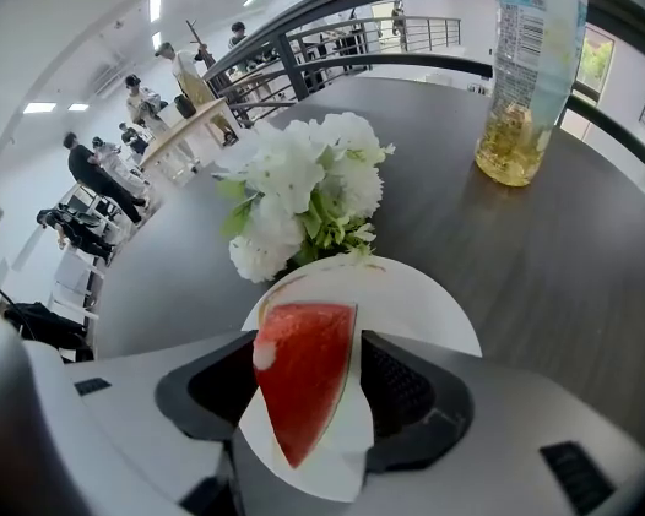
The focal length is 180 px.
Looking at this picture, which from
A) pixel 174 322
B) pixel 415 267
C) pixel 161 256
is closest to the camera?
pixel 415 267

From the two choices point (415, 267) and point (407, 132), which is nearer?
point (415, 267)

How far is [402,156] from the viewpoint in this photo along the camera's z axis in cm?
17.6

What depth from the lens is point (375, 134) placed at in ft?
0.678

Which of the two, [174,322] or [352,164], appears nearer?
[352,164]

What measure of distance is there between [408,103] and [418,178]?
19.2 centimetres

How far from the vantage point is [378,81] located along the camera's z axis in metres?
0.309

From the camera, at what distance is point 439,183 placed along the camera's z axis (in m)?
0.149

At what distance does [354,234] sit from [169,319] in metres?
0.208

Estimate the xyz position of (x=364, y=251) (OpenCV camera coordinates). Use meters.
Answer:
(0.029, -0.004, 0.125)

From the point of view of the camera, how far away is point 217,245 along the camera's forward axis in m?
0.190

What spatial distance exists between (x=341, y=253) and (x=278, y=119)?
1.148 ft

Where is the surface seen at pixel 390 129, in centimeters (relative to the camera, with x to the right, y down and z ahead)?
(9.2, -16.6, 20.4)

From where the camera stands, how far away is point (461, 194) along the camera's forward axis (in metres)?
0.138

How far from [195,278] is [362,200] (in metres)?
0.187

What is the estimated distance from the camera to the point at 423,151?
172 mm

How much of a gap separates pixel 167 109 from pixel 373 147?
229.6 cm

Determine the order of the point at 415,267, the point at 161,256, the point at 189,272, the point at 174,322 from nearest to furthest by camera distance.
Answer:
the point at 415,267
the point at 174,322
the point at 189,272
the point at 161,256

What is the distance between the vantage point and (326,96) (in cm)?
32.1

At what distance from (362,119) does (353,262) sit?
11.9cm

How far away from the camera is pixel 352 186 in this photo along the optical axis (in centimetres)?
12.9

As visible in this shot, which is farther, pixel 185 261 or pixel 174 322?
pixel 185 261

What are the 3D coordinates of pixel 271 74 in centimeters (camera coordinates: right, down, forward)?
(-24.0, -91.8, 65.1)
